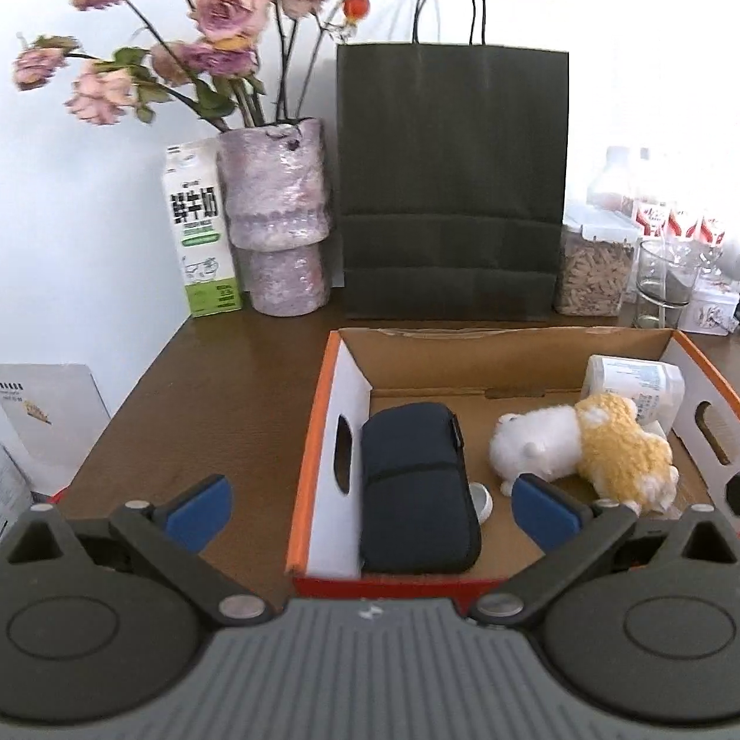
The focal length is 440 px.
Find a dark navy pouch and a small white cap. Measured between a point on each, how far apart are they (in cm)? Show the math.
Dark navy pouch: pixel (418, 487), depth ~ 27.3 cm
Small white cap: pixel (481, 499), depth ~ 27.8 cm
Offset in the image plane ~ 4.4 cm
Depth offset = 27.8 - 27.3 = 0.5 cm
Straight-line distance = sqrt(offset in the image plane**2 + depth offset**2) = sqrt(4.4**2 + 0.5**2) = 4.4 cm
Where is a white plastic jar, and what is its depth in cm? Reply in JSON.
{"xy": [636, 382], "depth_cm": 30.5}
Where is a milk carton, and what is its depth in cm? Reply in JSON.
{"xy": [200, 227], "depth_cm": 50.7}
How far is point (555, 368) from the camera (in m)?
0.382
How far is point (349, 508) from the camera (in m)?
0.270
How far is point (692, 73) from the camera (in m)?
0.390
